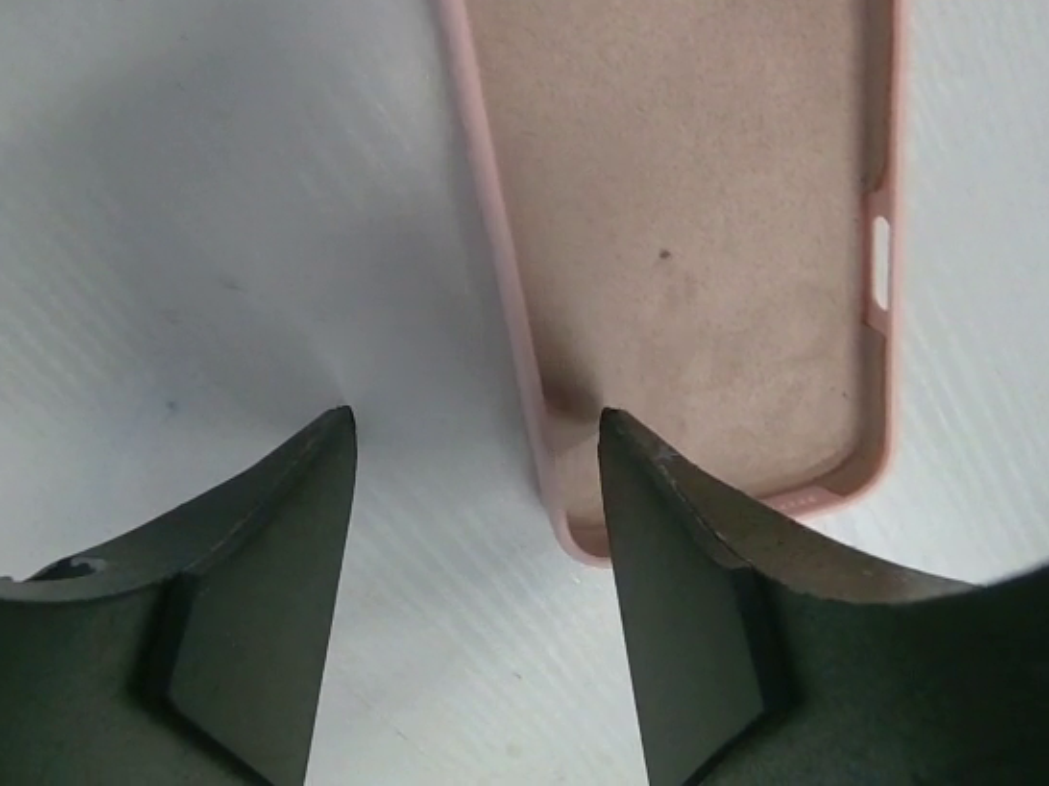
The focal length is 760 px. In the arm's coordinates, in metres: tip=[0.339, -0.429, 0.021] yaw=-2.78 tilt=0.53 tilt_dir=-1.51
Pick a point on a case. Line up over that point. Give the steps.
Case: pixel (690, 193)
Where the gripper would land: (471, 411)
Error right in the image ≈ 0.041 m
Error up in the image ≈ 0.044 m
Image right, in the arm's axes = (cos(yaw), sin(yaw)) = (cos(-2.78), sin(-2.78)) = (-0.935, -0.354)
Image up, in the arm's axes = (-sin(yaw), cos(yaw)) = (0.354, -0.935)
Move = error right × image right + error up × image up = 0.041 × (-0.935, -0.354) + 0.044 × (0.354, -0.935) = (-0.023, -0.056) m
New position = tip + move = (0.339, -0.429) + (-0.023, -0.056) = (0.316, -0.485) m
Distance to move = √((-0.023)² + (-0.056)²) = 0.061 m
Lined up already (within 0.02 m)? 0.061 ≥ 0.02, so no
